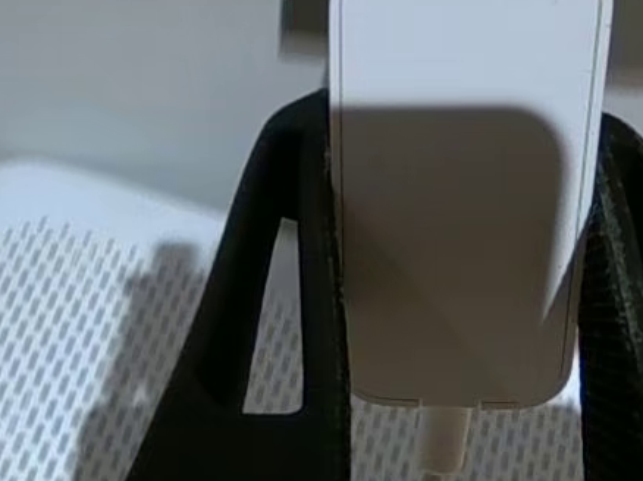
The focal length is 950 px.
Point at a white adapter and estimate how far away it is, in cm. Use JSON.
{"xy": [474, 2], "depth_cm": 9.7}
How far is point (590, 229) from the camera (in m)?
0.107
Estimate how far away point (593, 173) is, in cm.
10.6
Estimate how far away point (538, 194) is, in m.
0.106
